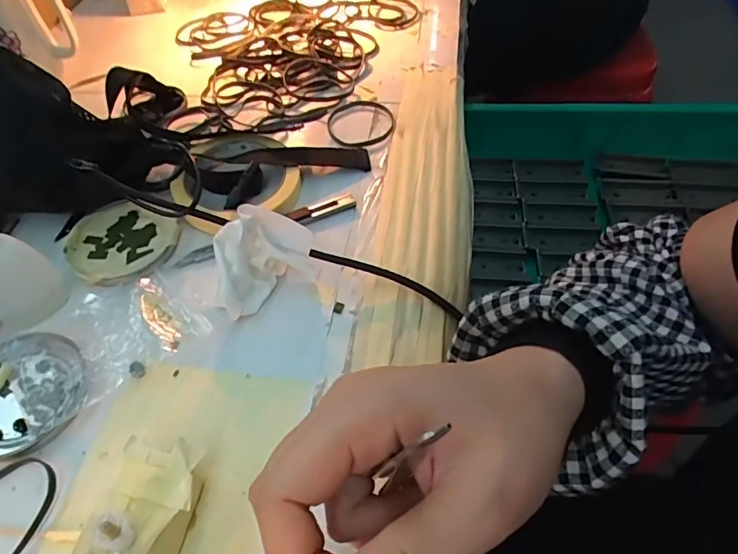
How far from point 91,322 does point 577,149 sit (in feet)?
2.191

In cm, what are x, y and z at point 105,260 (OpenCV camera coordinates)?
(-19.4, -1.2, 36.8)

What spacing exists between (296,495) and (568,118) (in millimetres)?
706

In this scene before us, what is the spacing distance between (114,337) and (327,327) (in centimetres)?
13.4

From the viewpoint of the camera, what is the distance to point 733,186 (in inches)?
27.89

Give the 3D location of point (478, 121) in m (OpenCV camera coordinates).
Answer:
(0.155, -0.221, 0.733)

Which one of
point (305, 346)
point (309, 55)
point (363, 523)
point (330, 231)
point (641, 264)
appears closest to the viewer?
point (363, 523)

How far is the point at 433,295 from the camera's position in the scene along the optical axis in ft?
1.084

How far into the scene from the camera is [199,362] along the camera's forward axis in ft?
1.020

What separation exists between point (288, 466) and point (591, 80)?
3.684 feet

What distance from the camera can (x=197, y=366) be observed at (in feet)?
1.017

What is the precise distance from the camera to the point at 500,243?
670 millimetres

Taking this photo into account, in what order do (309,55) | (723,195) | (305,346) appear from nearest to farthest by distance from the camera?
(305,346)
(309,55)
(723,195)

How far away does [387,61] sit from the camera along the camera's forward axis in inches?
20.47

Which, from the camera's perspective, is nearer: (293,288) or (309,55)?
(293,288)

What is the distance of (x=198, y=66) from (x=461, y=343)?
1.438 ft

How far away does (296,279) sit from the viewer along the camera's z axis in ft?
1.146

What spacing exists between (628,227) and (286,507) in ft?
0.943

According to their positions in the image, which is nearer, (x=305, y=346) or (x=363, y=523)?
(x=363, y=523)

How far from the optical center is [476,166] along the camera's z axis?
0.752 metres

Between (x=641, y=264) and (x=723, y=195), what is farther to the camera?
(x=723, y=195)

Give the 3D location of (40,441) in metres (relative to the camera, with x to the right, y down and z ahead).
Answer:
(-0.185, 0.092, 0.280)

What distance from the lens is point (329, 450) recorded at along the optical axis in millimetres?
158
